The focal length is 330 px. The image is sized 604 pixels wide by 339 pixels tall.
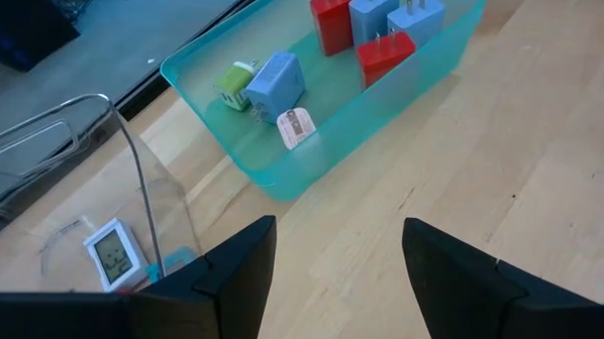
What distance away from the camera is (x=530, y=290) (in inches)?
2.32

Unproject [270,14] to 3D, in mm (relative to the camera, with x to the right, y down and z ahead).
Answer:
(-35, -171, 362)

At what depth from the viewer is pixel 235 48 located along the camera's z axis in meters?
0.358

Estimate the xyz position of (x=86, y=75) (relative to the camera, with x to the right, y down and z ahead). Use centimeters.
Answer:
(-136.8, -59.9, 209.0)

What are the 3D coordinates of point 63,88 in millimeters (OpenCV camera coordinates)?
(-1496, -509, 2062)

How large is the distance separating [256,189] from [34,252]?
9.05 inches

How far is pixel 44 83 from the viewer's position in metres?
2.150

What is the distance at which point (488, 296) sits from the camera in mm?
61

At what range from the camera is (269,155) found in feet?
1.041

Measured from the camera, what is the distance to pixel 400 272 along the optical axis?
236mm

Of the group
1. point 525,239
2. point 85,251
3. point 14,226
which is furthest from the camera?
point 14,226

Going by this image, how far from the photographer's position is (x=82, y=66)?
2157mm

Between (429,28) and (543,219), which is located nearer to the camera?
(543,219)

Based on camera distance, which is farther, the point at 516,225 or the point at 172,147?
the point at 172,147

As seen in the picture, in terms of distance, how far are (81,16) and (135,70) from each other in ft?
3.641

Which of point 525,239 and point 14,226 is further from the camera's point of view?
point 14,226

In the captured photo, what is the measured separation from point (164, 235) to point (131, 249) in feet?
0.096

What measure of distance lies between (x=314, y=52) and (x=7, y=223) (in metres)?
0.382

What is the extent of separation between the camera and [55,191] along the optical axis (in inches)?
14.19

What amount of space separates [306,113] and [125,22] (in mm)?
2628

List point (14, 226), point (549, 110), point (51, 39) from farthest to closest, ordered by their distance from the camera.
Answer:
point (51, 39) → point (14, 226) → point (549, 110)

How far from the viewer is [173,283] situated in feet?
0.205

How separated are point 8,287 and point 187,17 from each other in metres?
2.242
